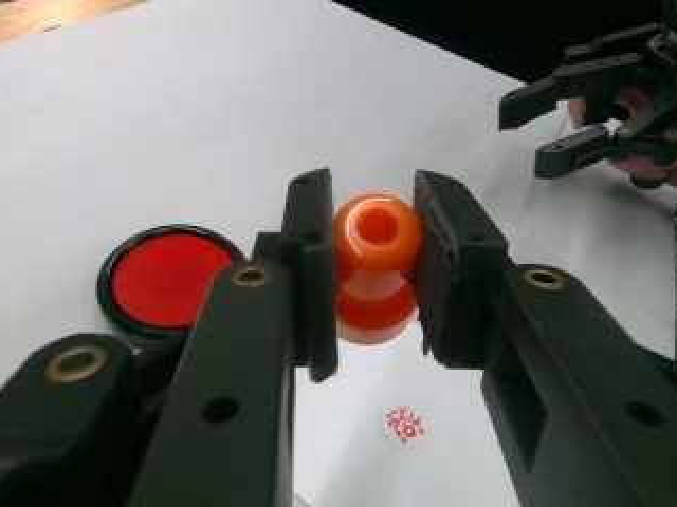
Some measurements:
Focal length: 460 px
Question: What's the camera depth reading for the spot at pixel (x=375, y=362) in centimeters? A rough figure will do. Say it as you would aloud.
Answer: Twenty-two centimetres

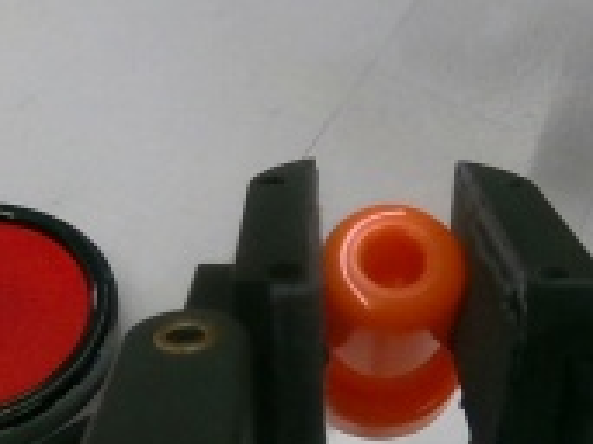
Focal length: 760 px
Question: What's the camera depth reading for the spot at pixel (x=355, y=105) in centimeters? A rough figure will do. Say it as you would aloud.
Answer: Twenty-seven centimetres

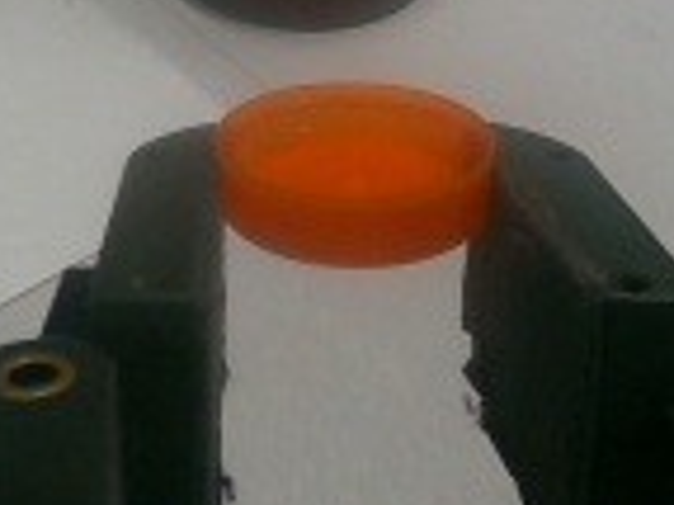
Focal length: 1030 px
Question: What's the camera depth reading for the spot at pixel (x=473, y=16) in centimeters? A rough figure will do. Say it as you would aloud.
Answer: Twenty-five centimetres

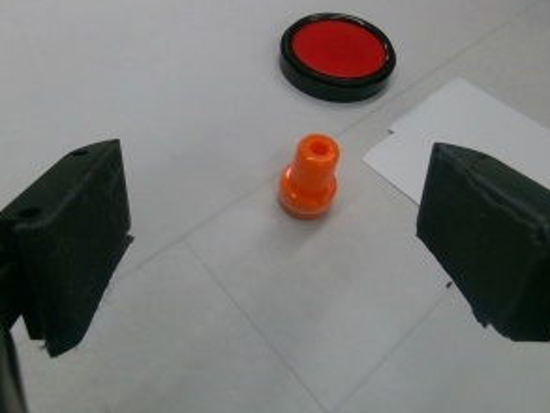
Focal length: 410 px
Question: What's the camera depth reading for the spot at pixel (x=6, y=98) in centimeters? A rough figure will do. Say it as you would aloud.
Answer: Twenty-one centimetres

